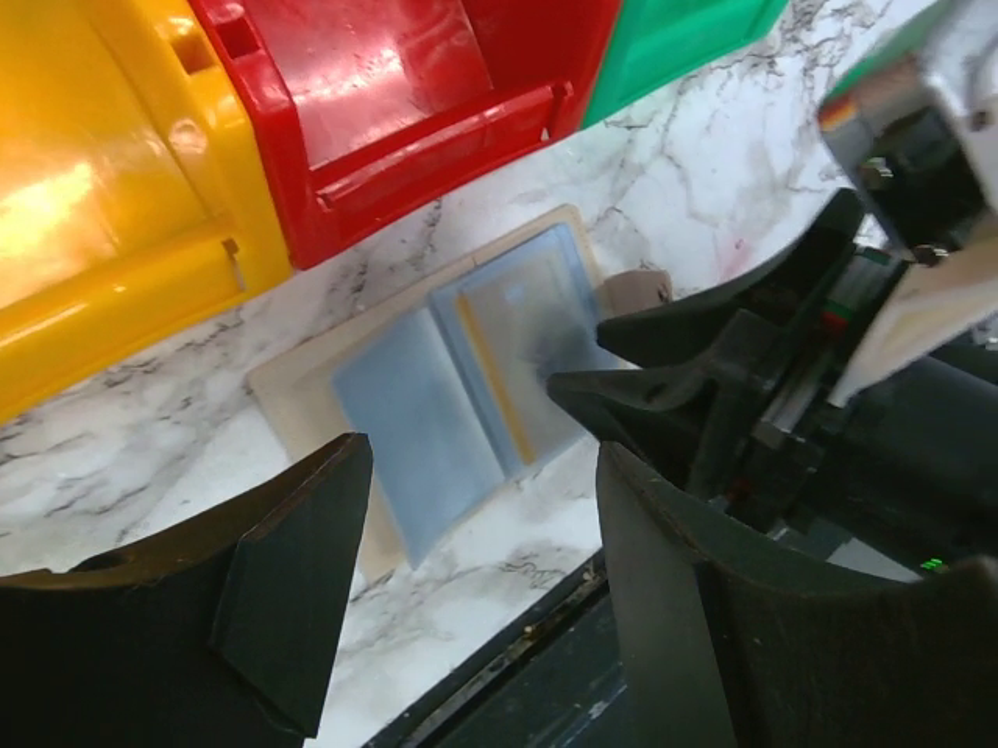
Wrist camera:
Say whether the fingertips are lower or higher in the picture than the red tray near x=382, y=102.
lower
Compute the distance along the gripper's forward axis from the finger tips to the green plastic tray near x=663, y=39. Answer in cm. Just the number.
16.5
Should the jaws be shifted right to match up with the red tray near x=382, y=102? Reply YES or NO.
NO
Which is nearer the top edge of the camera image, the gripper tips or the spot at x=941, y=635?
the gripper tips
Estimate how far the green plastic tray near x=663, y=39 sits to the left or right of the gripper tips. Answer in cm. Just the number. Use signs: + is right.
+6.7
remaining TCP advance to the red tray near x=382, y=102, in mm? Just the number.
140
